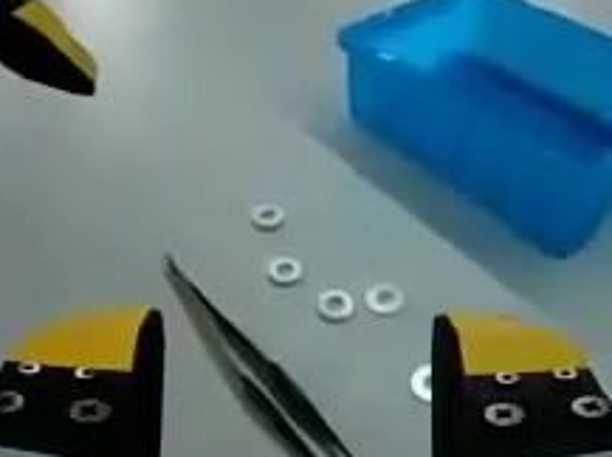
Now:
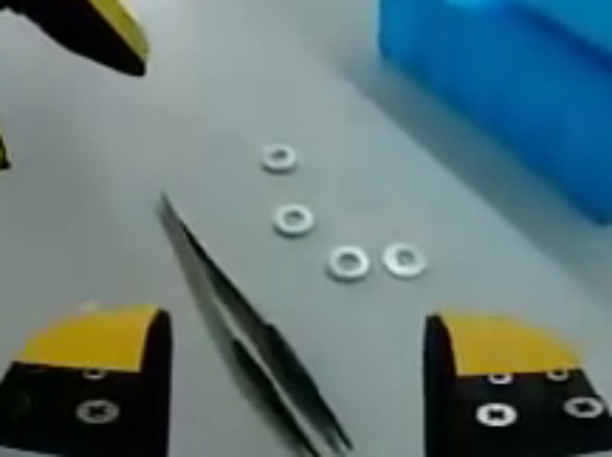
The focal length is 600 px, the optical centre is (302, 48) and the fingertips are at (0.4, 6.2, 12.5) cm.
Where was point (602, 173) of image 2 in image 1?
[556, 211]
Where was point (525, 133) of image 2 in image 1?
[483, 179]
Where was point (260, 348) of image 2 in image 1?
[265, 381]
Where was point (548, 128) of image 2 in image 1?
[504, 173]
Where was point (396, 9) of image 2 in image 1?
[362, 75]
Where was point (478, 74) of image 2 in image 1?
[438, 128]
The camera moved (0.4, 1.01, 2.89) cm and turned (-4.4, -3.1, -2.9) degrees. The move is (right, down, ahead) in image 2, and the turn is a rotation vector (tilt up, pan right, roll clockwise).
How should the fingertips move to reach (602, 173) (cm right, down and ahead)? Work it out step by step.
Match in image 1: (556, 211)
Lens distortion: too large to triangulate
Depth by eye ~ 20.3 cm
Right of the camera ~ 11.3 cm
Down from the camera ~ 4.7 cm
From the fingertips = (right, down, depth) - fingertips = (11.3, 4.7, 20.3) - (0.4, 6.2, 12.5) = (10.9, -1.5, 7.8) cm
If I closed now, would that point be between the fingertips? no
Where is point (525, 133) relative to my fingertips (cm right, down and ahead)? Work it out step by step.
Match in image 1: (483, 179)
Lens distortion: too large to triangulate
Depth by eye ~ 23.7 cm
Right of the camera ~ 9.4 cm
Down from the camera ~ 3.6 cm
From the fingertips = (right, down, depth) - fingertips = (9.4, 3.6, 23.7) - (0.4, 6.2, 12.5) = (9.0, -2.6, 11.2) cm
If I closed now, would that point be between the fingertips? no
